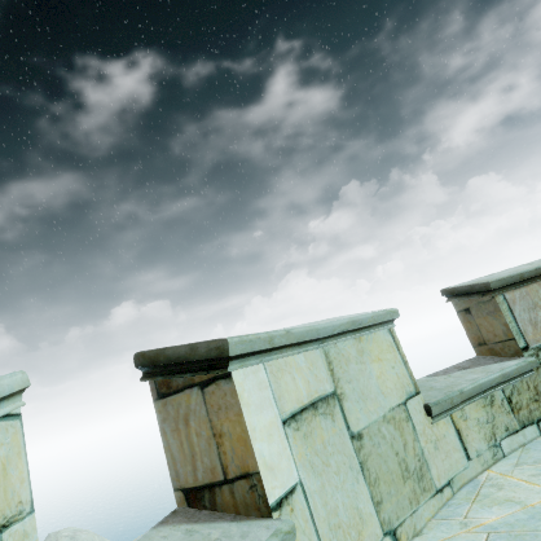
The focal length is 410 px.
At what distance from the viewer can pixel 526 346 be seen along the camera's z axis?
4311 millimetres

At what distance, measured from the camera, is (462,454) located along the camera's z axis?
3501 mm

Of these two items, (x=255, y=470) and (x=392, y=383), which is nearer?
(x=255, y=470)

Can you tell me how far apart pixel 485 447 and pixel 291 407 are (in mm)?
2287

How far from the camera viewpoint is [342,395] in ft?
9.34

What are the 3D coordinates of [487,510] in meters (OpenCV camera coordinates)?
(1.39, 1.56, 2.87)

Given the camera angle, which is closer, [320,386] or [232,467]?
[232,467]

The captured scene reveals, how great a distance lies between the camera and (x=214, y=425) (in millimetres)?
2016

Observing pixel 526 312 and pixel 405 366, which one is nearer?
pixel 405 366

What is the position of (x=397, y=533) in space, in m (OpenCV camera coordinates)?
(0.77, 1.63, 2.70)

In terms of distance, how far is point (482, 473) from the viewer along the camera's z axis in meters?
3.53

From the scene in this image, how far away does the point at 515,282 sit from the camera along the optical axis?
4469 millimetres

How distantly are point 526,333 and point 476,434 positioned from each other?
1301mm

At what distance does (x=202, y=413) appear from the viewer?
206 cm

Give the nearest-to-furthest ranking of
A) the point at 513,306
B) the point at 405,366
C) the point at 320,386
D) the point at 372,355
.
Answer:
the point at 320,386, the point at 372,355, the point at 405,366, the point at 513,306

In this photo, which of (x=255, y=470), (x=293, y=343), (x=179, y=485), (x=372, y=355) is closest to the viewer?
(x=255, y=470)

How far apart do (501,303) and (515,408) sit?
1.01 m

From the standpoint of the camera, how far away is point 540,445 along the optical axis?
3752 mm

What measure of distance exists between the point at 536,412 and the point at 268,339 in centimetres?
321

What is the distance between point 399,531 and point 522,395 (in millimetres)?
2097

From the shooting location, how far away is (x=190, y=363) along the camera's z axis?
81.8 inches

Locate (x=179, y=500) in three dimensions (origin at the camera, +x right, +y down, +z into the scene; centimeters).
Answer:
(-47, 116, 211)

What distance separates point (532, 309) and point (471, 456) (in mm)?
1769
